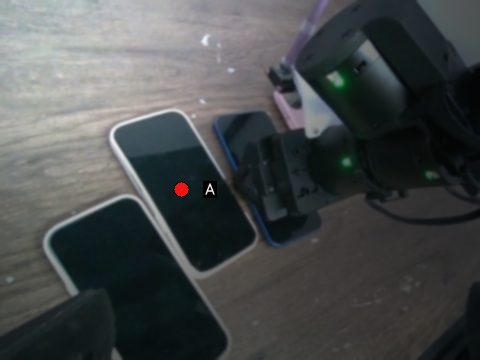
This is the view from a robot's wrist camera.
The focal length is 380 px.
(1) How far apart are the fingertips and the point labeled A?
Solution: around 254 mm
